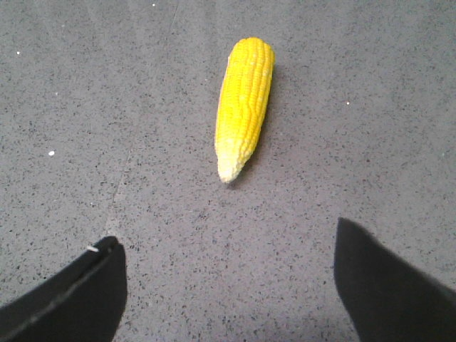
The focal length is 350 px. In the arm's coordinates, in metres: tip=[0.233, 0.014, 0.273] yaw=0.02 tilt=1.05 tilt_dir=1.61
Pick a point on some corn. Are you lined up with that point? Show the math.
Corn: at (244, 92)
Spot straight below the gripper: below the picture
Error right in the picture ≈ 0.009 m
Error up in the picture ≈ 0.221 m
Picture right, in the arm's axes = (cos(yaw), sin(yaw)) = (cos(0.02), sin(0.02)) = (1.000, 0.020)
Picture up, in the arm's axes = (-sin(yaw), cos(yaw)) = (-0.020, 1.000)
Move = error right · picture right + error up · picture up = 0.009 · (1.000, 0.020) + 0.221 · (-0.020, 1.000) = (0.005, 0.221) m
Target = tip + move = (0.233, 0.014) + (0.005, 0.221) = (0.238, 0.235) m
Distance to move = √(0.005² + 0.221²) = 0.221 m
Lined up (within 0.02 m)? 0.221 ≥ 0.02, so no
